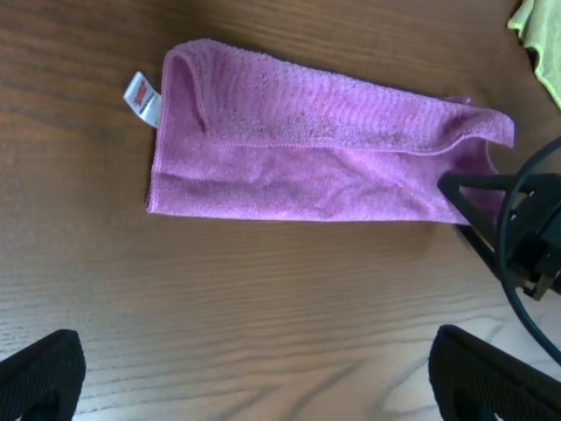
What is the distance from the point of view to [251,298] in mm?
276

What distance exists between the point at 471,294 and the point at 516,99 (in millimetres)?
221

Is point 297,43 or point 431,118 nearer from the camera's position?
point 297,43

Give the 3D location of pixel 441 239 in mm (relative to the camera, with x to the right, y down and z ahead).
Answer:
(152, 27, 374)

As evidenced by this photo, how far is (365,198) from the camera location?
1.036 feet

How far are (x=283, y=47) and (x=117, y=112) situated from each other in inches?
5.40

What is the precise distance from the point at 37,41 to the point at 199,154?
0.115 metres

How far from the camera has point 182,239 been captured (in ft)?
0.827

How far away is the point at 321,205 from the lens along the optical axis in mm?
296

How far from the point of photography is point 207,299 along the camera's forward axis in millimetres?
260

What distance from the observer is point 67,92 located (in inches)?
8.63

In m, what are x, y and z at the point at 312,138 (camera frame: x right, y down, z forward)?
(0.023, -0.053, 0.282)

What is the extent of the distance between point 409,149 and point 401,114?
30 mm

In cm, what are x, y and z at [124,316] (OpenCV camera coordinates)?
(-9.9, 6.7, 23.3)

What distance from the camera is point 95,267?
0.225 meters

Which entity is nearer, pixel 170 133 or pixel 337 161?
pixel 170 133

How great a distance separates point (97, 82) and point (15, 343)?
0.162 metres

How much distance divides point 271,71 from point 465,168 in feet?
0.684

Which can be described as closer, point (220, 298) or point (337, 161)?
point (220, 298)

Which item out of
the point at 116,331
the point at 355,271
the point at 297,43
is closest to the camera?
the point at 116,331

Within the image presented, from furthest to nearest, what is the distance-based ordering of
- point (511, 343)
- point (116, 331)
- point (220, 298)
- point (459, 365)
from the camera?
point (511, 343) → point (220, 298) → point (116, 331) → point (459, 365)

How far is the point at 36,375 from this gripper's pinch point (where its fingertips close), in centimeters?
4.6

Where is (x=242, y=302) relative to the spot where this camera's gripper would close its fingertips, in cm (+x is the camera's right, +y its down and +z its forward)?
(-1.9, 3.2, 17.8)

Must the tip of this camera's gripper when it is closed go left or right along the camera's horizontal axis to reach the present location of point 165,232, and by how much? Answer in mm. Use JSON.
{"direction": "left", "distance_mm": 68}

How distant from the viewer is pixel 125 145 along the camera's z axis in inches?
9.27

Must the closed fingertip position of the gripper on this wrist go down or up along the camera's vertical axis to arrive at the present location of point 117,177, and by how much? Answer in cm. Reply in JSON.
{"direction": "up", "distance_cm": 5.5}

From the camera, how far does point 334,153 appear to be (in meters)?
0.303
